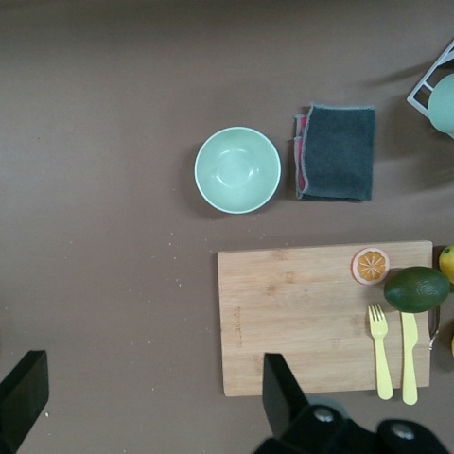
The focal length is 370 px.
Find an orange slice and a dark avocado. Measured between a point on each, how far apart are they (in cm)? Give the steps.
Orange slice: at (371, 266), depth ≈ 55.8 cm
Dark avocado: at (416, 289), depth ≈ 50.7 cm
Gap across the image ≈ 4.7 cm
Depth gap = 55.8 - 50.7 = 5.1 cm
Distance = √(gap across the image² + depth gap²) = √(4.7² + 5.1²) = 6.9 cm
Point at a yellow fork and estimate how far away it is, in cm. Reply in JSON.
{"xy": [380, 348], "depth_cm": 57.3}
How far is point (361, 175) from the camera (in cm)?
54.2
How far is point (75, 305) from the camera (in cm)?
59.8
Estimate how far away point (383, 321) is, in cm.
56.1
